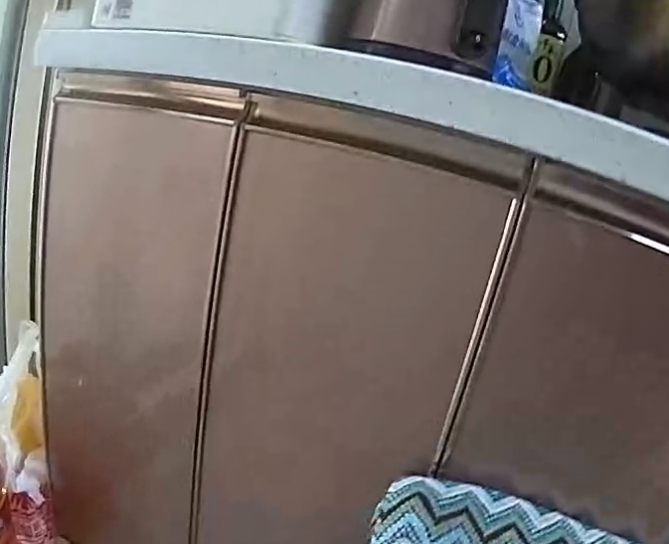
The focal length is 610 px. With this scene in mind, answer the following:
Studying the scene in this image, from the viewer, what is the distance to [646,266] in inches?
17.53

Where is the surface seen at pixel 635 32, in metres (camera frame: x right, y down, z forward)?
(0.322, -0.286, 0.588)

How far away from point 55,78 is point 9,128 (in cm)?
25.1

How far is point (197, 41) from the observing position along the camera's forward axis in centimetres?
55.8

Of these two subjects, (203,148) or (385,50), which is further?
(203,148)

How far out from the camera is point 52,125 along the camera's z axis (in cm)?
66.1

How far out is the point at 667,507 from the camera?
469 mm

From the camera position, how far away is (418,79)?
1.595 feet

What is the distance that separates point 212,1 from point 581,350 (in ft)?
1.537

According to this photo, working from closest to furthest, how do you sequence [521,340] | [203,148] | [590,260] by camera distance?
[590,260] < [521,340] < [203,148]

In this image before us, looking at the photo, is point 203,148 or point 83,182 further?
point 83,182

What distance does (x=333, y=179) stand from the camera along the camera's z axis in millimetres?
540

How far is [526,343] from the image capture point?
499mm

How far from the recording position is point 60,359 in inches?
28.87

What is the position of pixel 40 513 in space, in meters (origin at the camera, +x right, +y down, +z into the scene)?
(-0.461, 0.345, 0.807)

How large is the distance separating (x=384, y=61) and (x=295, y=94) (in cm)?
9.0

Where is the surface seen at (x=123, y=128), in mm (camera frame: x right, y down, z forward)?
(-223, -162, 619)

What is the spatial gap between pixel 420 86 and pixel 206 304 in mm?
305

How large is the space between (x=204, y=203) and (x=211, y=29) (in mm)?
175

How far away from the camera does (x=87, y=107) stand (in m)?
0.634

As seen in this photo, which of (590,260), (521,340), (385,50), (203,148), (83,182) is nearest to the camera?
(590,260)

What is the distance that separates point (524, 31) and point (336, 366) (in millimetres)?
474

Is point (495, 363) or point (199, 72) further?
point (199, 72)
